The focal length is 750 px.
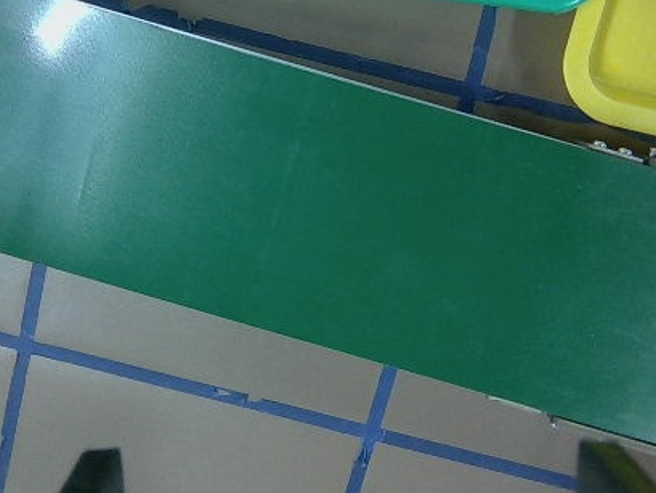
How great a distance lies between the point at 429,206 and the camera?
41.1 centimetres

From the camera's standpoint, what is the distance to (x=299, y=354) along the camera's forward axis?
1.662 ft

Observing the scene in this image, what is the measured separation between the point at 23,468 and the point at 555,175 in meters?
0.411

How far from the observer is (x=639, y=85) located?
1.519ft

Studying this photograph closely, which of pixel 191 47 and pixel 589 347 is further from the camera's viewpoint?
pixel 589 347

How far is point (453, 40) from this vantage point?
1.508 feet

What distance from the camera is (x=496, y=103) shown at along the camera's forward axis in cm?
46.8

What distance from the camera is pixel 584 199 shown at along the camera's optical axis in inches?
16.12

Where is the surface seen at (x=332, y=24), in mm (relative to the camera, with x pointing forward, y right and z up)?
(458, 3, 138)

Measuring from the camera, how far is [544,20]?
45.6cm

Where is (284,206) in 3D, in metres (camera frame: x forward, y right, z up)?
(0.412, -0.024, 0.022)

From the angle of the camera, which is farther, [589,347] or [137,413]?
[137,413]

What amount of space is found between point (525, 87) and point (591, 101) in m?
0.043

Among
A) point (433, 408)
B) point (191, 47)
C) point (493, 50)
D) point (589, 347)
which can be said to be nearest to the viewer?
point (191, 47)

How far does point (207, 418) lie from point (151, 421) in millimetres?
40

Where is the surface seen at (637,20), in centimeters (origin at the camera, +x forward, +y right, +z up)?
(45.4, 18.8, 13.7)

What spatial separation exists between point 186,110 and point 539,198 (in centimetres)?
19.7

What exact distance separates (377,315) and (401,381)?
10.1cm

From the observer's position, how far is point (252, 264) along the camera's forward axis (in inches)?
16.53

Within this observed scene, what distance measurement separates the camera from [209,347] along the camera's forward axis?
19.96 inches

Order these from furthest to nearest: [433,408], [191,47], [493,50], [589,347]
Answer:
[433,408] → [493,50] → [589,347] → [191,47]

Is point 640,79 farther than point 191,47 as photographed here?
Yes

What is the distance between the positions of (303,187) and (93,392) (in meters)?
0.227
